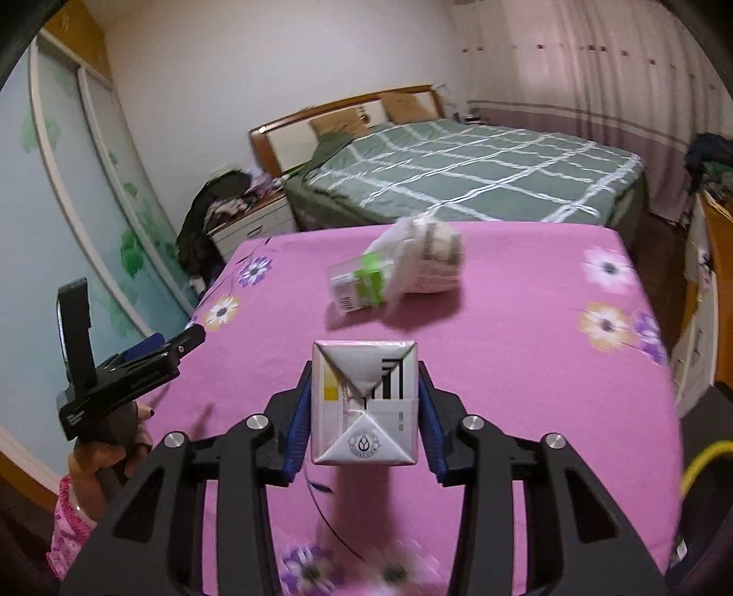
### Work out which of the pink milk carton at column 365, row 403 and the white paper cup at column 435, row 261 is closer to the camera.
the pink milk carton

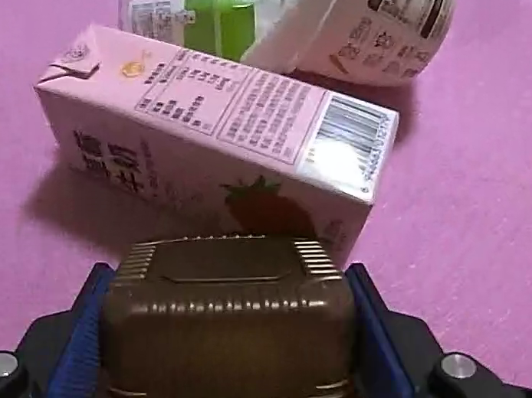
### Work out which of the green label at column 200, row 8 and the brown ribbed plastic tub at column 223, row 324 is closer to the camera.
the brown ribbed plastic tub

